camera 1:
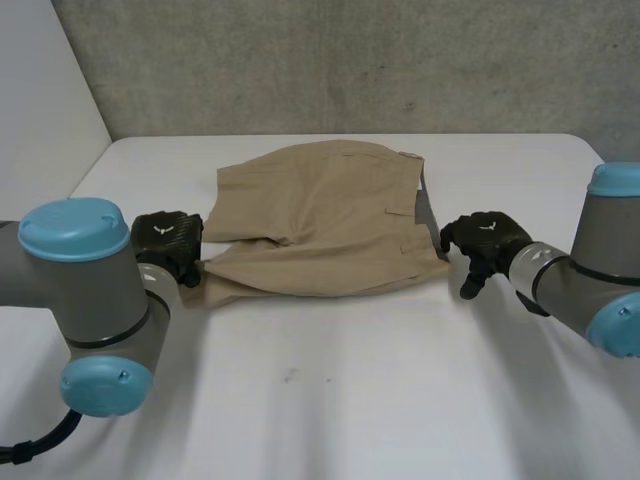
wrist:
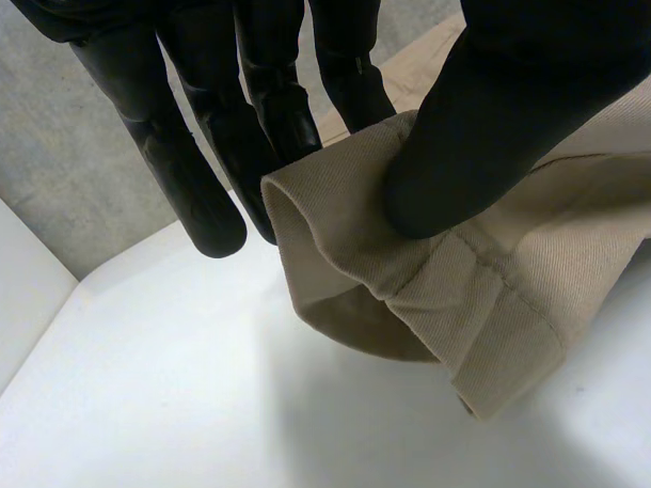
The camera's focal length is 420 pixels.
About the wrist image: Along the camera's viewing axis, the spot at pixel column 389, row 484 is 6.0 inches out.
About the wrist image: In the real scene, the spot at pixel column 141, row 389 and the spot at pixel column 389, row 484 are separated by 7.9 inches, point to point.
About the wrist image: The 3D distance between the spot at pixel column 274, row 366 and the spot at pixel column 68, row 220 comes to 21.4 inches.
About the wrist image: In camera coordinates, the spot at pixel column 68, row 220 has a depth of 24.9 inches.
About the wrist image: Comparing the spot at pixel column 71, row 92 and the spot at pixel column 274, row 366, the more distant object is the spot at pixel column 71, row 92.
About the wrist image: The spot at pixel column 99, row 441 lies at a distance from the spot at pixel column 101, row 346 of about 5.7 inches.
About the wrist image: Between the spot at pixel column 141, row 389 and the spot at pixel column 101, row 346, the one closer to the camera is the spot at pixel column 141, row 389.
